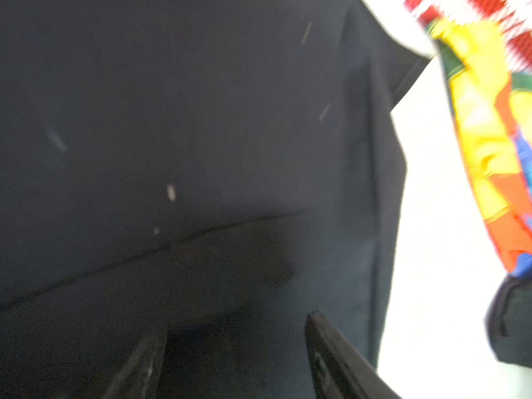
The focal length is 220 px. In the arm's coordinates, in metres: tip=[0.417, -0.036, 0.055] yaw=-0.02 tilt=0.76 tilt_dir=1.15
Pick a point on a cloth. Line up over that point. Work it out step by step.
Cloth: at (158, 168)
Where the gripper would land: (208, 305)
Error right in the picture ≈ -0.033 m
Error up in the picture ≈ 0.073 m
Picture right, in the arm's axes = (cos(yaw), sin(yaw)) = (cos(-0.02), sin(-0.02)) = (1.000, -0.020)
Picture up, in the arm's axes = (-sin(yaw), cos(yaw)) = (0.020, 1.000)
Move = error right × picture right + error up × picture up = -0.033 × (1.000, -0.020) + 0.073 × (0.020, 1.000) = (-0.032, 0.074) m
New position = tip + move = (0.417, -0.036) + (-0.032, 0.074) = (0.385, 0.038) m
Distance to move = √((-0.032)² + 0.074²) = 0.081 m
Lined up before moving (within 0.02 m)? 0.081 ≥ 0.02, so no
